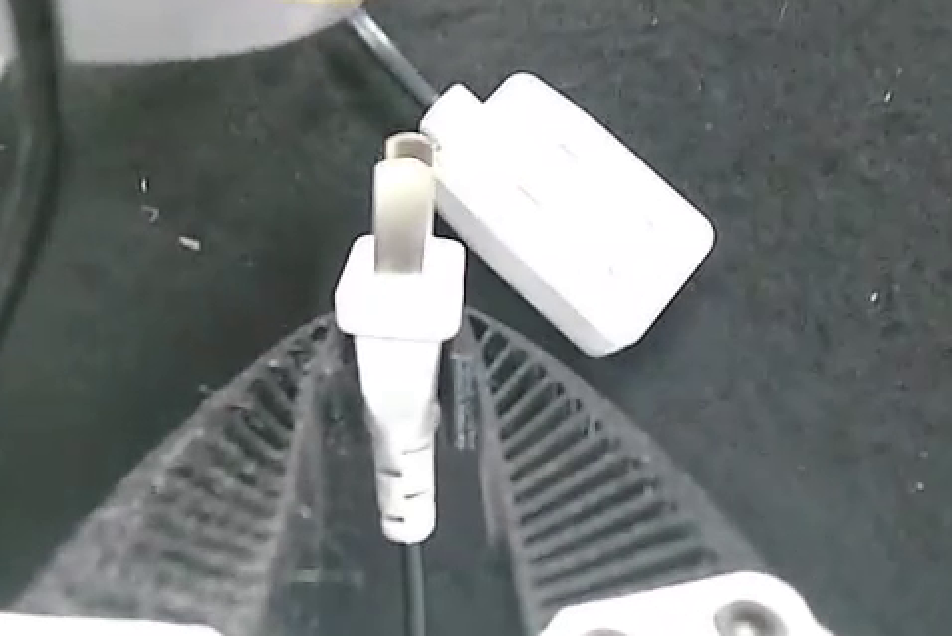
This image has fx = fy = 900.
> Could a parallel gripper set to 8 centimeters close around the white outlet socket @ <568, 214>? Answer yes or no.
Yes
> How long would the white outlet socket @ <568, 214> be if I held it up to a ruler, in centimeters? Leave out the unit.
5.4
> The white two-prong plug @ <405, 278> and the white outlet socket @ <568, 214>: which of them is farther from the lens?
white outlet socket
